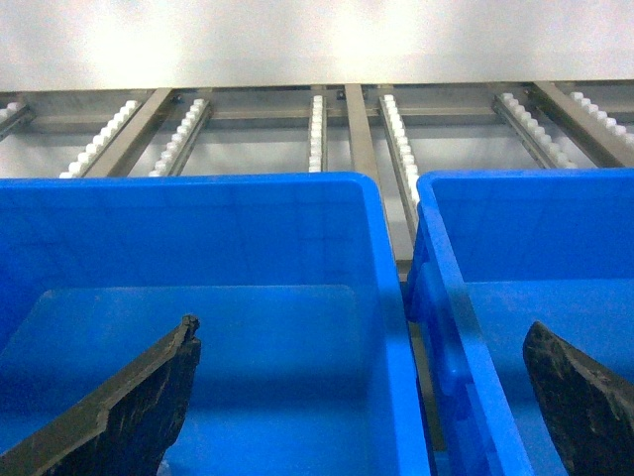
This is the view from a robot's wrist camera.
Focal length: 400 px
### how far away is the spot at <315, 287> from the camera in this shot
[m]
roughly 0.494 m

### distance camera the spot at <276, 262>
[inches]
roughly 18.4 in

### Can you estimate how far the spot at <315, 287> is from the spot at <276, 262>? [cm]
roughly 6.1 cm

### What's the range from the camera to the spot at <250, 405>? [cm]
roughly 39.9 cm

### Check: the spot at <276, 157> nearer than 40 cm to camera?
no

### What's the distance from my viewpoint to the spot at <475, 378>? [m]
roughly 0.239 m

